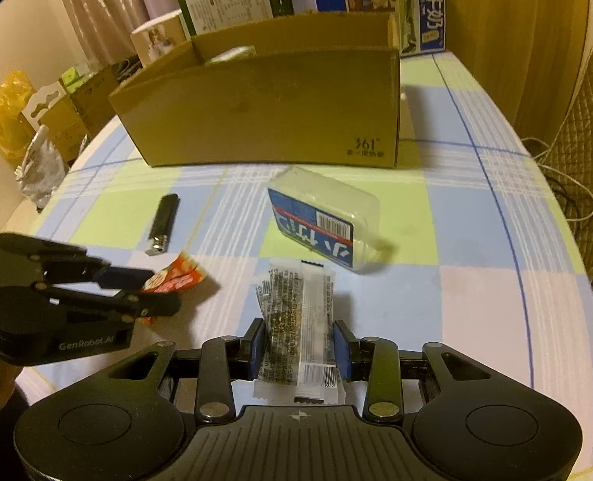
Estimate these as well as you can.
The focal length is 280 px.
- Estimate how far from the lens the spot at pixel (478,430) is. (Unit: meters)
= 0.042
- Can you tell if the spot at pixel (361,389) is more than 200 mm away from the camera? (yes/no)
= no
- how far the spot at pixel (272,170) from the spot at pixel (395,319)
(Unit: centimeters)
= 20.8
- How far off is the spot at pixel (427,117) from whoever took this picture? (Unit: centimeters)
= 34.1
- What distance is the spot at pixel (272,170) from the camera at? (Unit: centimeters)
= 31.9
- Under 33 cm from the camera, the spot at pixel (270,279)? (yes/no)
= yes
